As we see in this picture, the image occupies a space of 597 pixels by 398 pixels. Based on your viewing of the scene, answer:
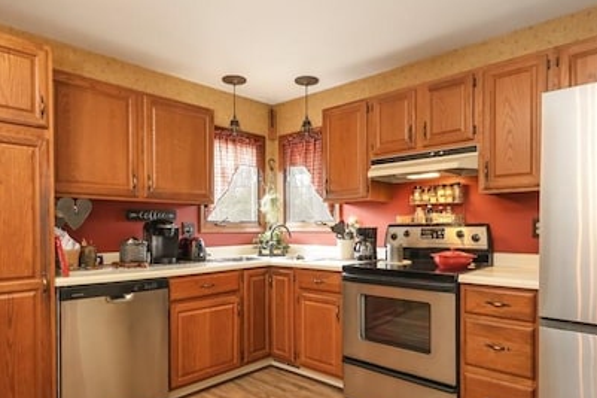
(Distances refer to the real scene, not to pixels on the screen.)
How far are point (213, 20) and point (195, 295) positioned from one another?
1849 millimetres

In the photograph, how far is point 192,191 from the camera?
10.9 ft

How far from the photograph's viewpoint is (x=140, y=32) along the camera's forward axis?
2.82 meters

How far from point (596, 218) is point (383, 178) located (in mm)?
1571

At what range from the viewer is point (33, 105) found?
227 centimetres

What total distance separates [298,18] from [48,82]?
1501mm

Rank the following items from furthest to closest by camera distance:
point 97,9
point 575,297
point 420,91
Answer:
point 420,91
point 97,9
point 575,297

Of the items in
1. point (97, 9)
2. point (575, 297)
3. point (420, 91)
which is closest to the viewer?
point (575, 297)

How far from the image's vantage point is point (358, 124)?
3.35 meters

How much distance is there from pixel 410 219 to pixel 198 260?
177cm

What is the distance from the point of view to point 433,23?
8.97 feet

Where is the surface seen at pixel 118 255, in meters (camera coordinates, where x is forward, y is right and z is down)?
(3.17, -1.40, 0.45)

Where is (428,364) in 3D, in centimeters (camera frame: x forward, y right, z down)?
(243, 79, 101)

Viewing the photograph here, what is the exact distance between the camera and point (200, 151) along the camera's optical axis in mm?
3392

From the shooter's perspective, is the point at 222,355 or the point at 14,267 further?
the point at 222,355

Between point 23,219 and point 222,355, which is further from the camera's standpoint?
point 222,355

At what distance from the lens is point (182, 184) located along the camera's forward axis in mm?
3266

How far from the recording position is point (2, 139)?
2.15 m

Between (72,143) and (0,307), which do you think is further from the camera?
(72,143)

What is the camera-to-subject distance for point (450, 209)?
3122 mm

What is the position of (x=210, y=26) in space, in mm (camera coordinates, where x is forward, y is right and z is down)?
(2737, -566, -1101)

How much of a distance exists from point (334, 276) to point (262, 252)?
127cm

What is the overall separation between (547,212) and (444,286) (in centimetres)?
70
